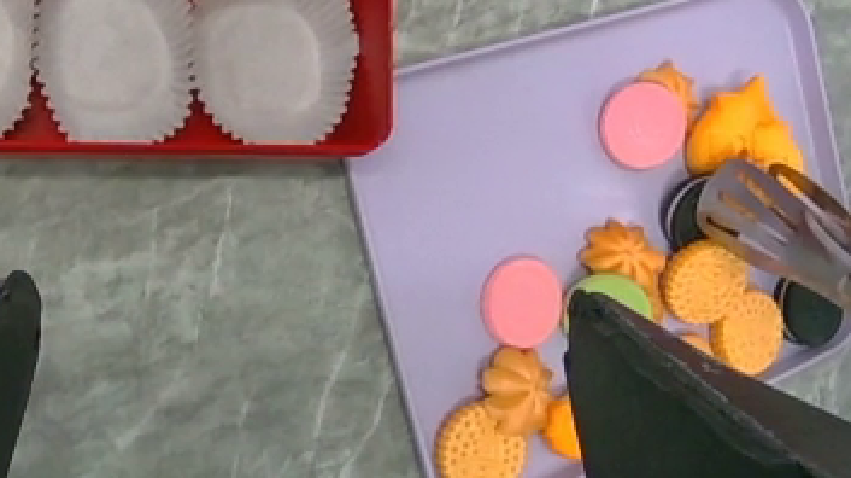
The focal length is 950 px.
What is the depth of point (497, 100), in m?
0.466
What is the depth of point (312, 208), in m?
0.428
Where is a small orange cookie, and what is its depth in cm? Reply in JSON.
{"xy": [480, 459], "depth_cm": 44.5}
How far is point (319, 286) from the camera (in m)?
0.429
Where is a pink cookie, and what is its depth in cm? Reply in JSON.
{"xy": [519, 302], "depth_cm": 46.2}
